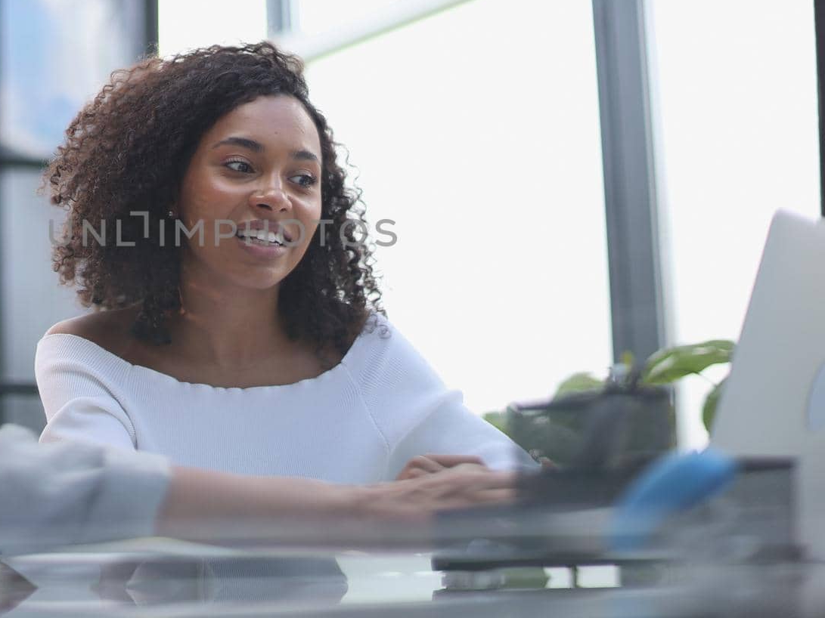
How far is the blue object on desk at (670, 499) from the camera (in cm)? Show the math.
Edge pixels: (610, 543), (732, 458)
True span: about 8.9 cm
Apparent span = sqrt((732 - 610)^2 + (543 - 458)^2) = 149 px
Focal length: about 2740 px
Distance = focal length * true span / apparent span = 2740 * 8.9 / 149 = 163.7 cm
